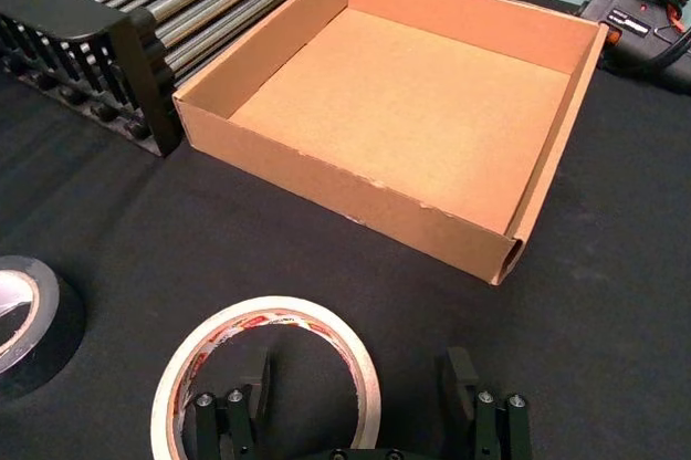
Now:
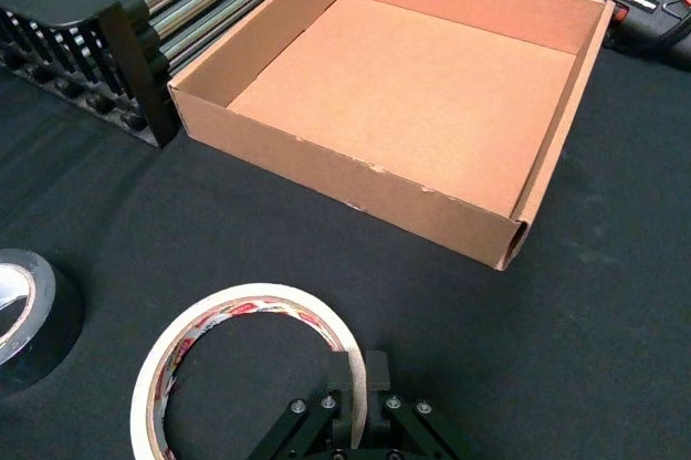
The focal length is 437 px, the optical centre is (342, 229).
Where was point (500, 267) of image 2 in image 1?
[495, 281]
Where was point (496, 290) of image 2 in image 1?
[492, 304]
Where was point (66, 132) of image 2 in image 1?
[69, 139]
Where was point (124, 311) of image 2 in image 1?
[126, 319]
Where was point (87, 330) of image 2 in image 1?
[89, 337]
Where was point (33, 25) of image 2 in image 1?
[39, 32]
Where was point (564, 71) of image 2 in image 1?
[559, 90]
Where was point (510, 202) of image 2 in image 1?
[505, 219]
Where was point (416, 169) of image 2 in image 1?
[414, 184]
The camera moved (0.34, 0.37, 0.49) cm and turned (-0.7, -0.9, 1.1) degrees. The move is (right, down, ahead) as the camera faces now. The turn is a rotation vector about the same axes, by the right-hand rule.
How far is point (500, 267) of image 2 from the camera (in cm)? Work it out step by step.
Same point in image 1: (495, 281)
Lens distortion: small
Corrected for the turn = (495, 281) rotated by (0.7, 0.9, -1.1) degrees = (503, 273)
Disparity in y = 273 − 267 = 6 px, too small to triangulate
Depth by eye ≈ 20.5 cm
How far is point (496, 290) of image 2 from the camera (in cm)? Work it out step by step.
Same point in image 1: (492, 304)
Lens distortion: small
Corrected for the turn = (492, 304) rotated by (0.7, 0.9, -1.1) degrees = (501, 296)
Disparity in y = 296 − 290 = 6 px, too small to triangulate
Depth by eye ≈ 20.3 cm
